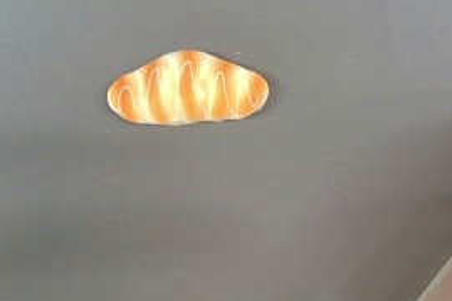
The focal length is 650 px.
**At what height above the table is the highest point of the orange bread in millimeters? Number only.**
29

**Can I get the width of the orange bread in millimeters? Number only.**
61

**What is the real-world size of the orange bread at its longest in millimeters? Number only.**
131

